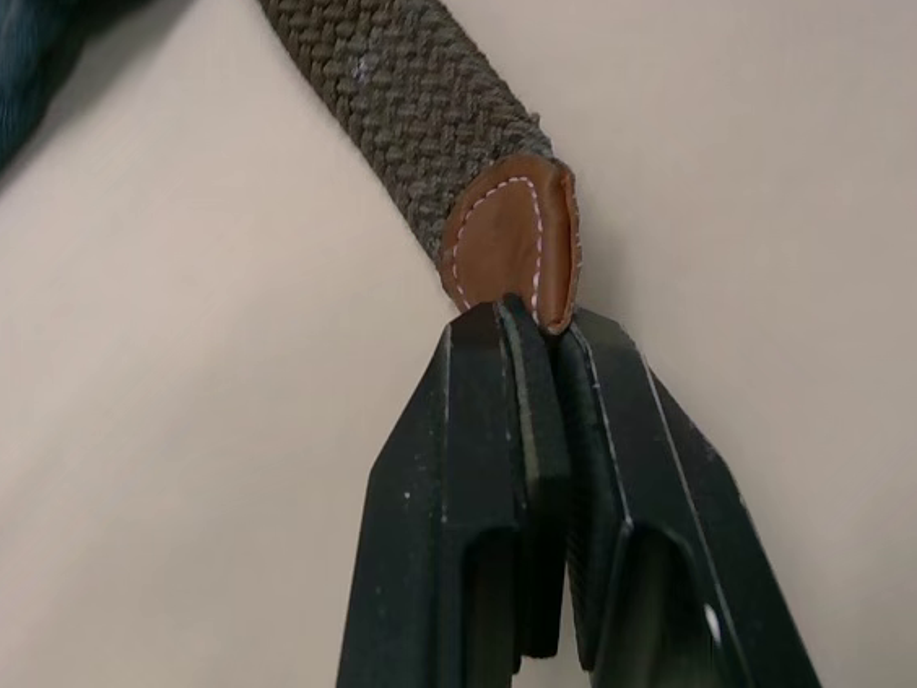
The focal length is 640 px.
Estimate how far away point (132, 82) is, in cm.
18.0
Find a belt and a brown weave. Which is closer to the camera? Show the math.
Belt: at (540, 452), depth ≈ 6.1 cm
Brown weave: at (410, 87), depth ≈ 13.2 cm
Depths: 6.1 < 13.2
Answer: belt
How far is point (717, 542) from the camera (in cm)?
5.7
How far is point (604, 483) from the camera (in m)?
0.061
